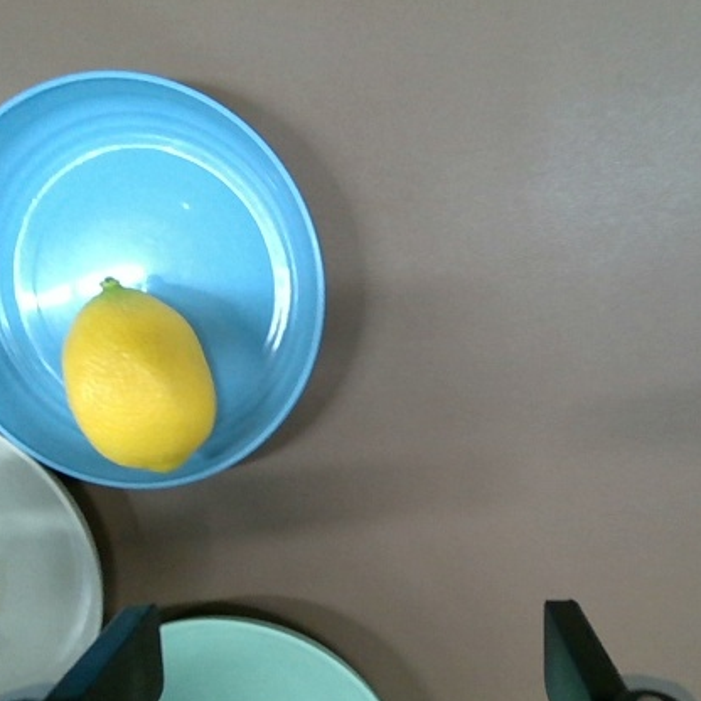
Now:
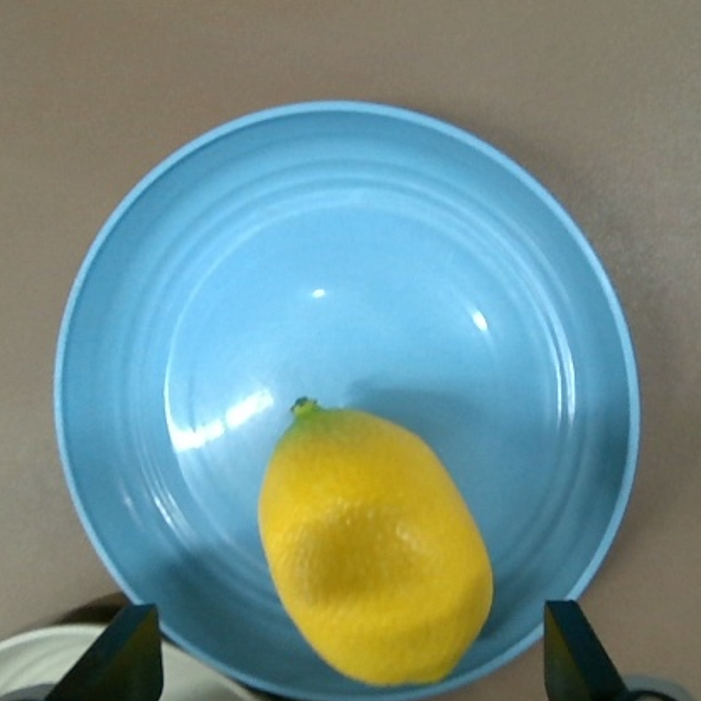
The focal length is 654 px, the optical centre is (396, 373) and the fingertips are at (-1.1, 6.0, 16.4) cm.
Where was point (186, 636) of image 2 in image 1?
[4, 424]
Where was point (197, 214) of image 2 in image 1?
[58, 129]
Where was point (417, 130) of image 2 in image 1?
[215, 111]
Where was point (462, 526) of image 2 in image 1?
[196, 375]
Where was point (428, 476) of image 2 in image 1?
[175, 339]
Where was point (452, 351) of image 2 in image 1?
[220, 265]
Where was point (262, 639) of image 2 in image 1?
[59, 436]
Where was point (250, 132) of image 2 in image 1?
[100, 82]
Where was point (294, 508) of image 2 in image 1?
[84, 345]
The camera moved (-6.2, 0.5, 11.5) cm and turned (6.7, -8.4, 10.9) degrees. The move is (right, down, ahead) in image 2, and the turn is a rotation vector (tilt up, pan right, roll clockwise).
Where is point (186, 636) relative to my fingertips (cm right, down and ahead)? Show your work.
In image 1: (4, 424)
Lens distortion: small
With the camera's turn undone = (4, 424) rotated by (-6.7, 8.4, -10.9) degrees = (140, 557)
Parallax in y = 557 - 636 = -79 px
Pixels from centre = 557 - 373 = 184 px
Depth = (focal length * move down - pixels from centre * move ahead) / parallax = (654 * 0.5 - 184 * 11.5) / (-79) = (327 - 2116) / (-79) = -1789 / (-79) = 22.6 cm
Right of the camera = (x - centre x) * depth / focal length = (186 - 396) * 22.6 / 654 = -7.3 cm
Down from the camera = (y - centre y) * depth / focal length = (636 - 373) * 22.6 / 654 = 9.1 cm
From the fingertips = (right, down, depth) - fingertips = (-7.3, 9.1, 22.6) - (-1.1, 6.0, 16.4) = (-6.2, 3.1, 6.2) cm
Between the fingers? no
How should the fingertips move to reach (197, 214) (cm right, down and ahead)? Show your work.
In image 1: (58, 129)
Lens distortion: small
With the camera's turn undone = (58, 129) rotated by (-6.7, 8.4, -10.9) degrees = (150, 278)
Parallax in y = 278 - 214 = 64 px
Pixels from centre = 278 - 373 = -95 px
Depth = (focal length * move down - pixels from centre * move ahead) / parallax = (654 * 0.5 - (-95) * 11.5) / 64 = (327 - (-1092.5)) / 64 = 1419.5 / 64 = 22.2 cm
Right of the camera = (x - centre x) * depth / focal length = (197 - 396) * 22.2 / 654 = -6.8 cm
Down from the camera = (y - centre y) * depth / focal length = (214 - 373) * 22.2 / 654 = -5.4 cm
From the fingertips = (right, down, depth) - fingertips = (-6.8, -5.4, 22.2) - (-1.1, 6.0, 16.4) = (-5.7, -11.4, 5.8) cm
Between the fingers? no
